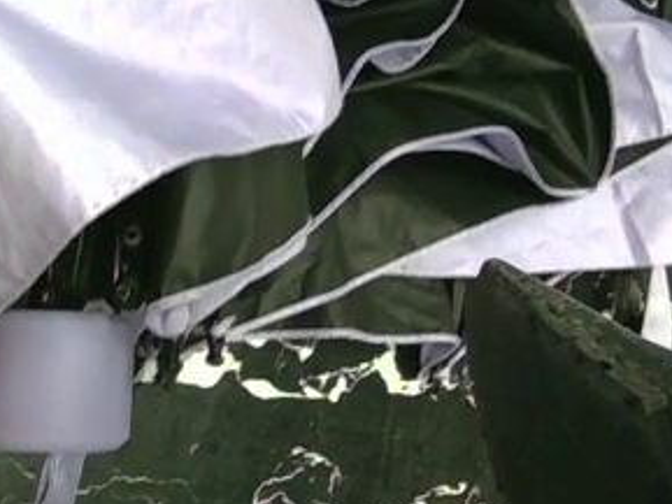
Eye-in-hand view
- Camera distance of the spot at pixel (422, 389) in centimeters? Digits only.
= 32.2
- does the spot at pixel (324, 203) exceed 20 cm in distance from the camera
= Yes.
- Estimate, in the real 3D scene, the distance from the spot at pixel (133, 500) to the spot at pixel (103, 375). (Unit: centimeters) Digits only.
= 8.2
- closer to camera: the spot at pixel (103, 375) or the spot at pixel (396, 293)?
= spot at pixel (103, 375)
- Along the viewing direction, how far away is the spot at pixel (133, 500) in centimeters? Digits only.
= 25.5
